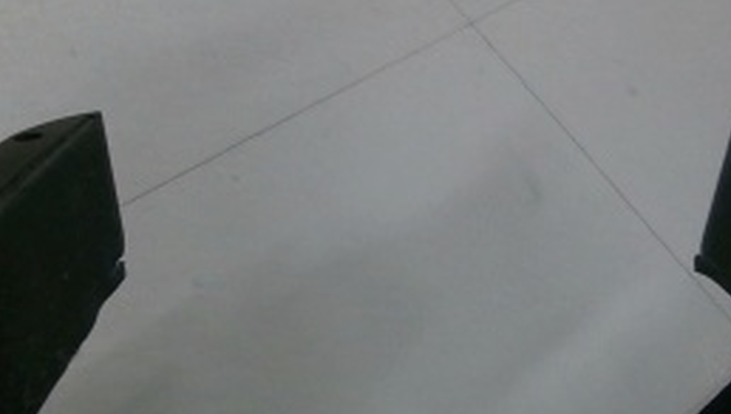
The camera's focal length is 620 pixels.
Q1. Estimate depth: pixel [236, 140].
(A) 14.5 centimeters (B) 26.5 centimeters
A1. (A)

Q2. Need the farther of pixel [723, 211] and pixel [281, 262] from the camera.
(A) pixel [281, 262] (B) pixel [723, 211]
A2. (A)

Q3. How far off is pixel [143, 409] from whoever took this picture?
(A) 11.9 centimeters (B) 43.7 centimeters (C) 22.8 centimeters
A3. (A)

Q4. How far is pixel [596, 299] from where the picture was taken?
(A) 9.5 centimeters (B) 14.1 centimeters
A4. (B)

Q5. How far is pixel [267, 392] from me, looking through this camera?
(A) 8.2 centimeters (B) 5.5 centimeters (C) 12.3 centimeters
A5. (C)

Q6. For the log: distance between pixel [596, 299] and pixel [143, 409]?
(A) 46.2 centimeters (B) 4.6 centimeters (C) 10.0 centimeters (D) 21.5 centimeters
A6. (C)

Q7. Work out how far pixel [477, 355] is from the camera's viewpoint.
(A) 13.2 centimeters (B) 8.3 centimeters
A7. (A)

